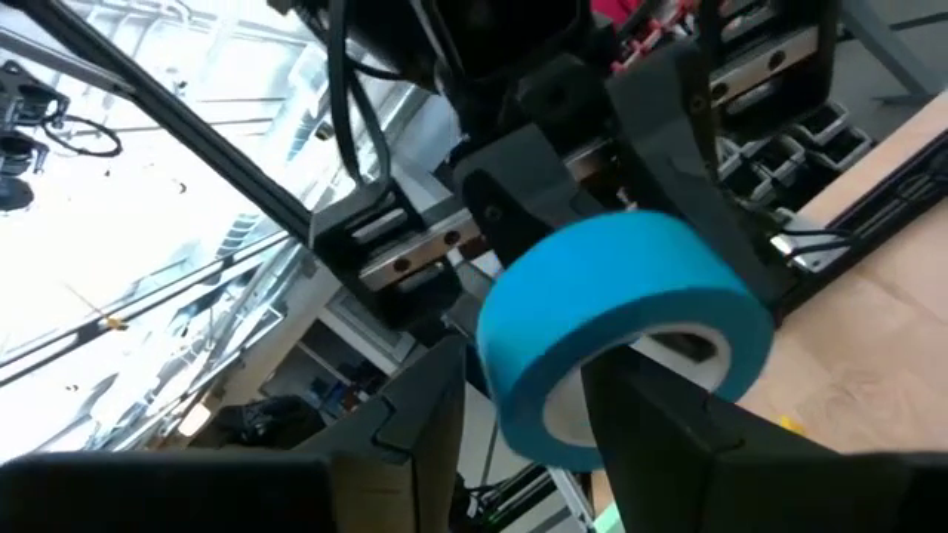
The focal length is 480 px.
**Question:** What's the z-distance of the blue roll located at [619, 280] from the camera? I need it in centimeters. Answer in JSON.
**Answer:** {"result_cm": 9.1}

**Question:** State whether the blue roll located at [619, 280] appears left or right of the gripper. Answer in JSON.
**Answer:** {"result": "right"}

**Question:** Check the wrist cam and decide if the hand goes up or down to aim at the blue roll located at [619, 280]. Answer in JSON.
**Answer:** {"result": "up"}

